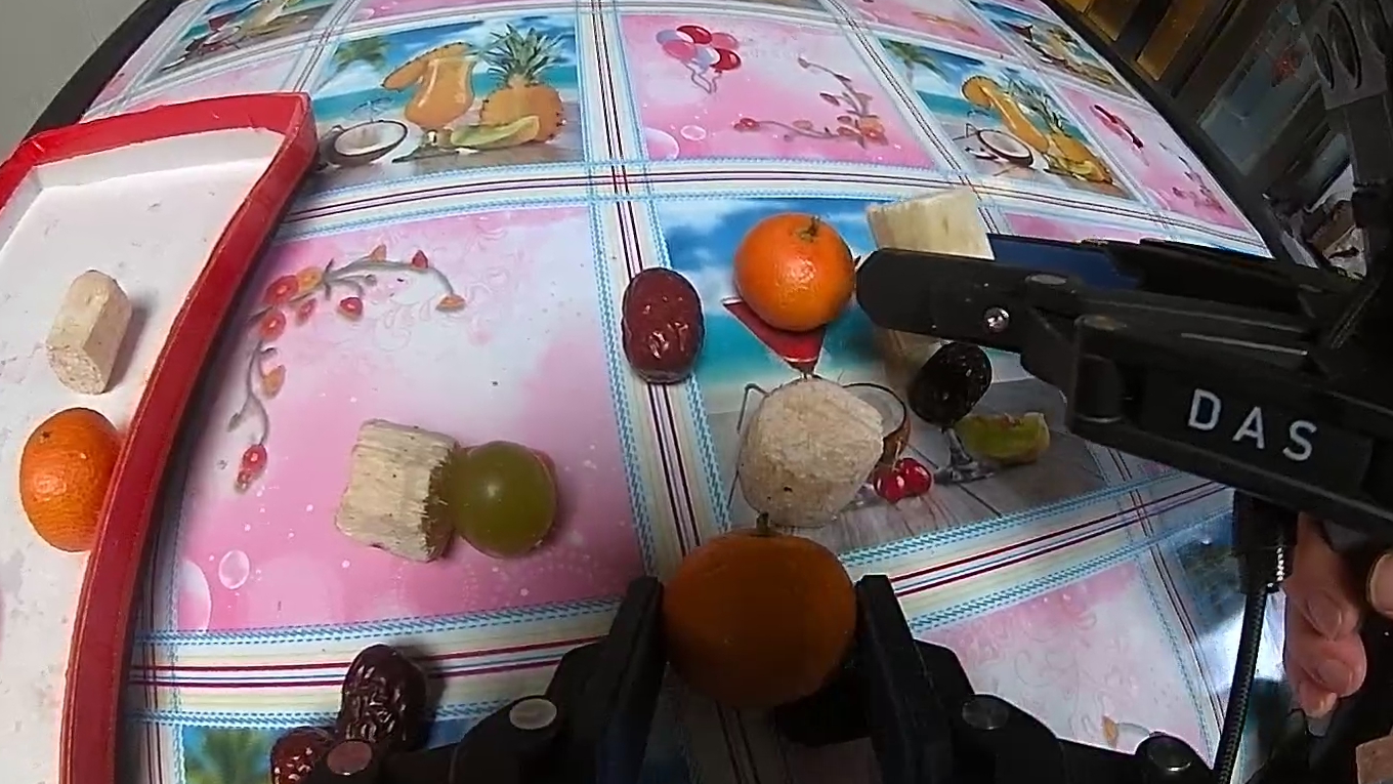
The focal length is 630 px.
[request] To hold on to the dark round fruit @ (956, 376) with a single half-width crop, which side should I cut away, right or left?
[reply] Left.
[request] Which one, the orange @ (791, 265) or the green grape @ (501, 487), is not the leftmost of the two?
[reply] The orange.
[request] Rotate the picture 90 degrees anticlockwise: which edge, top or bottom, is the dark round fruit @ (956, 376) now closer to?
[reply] Top.
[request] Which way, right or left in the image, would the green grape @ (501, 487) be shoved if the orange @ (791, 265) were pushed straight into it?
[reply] Left.
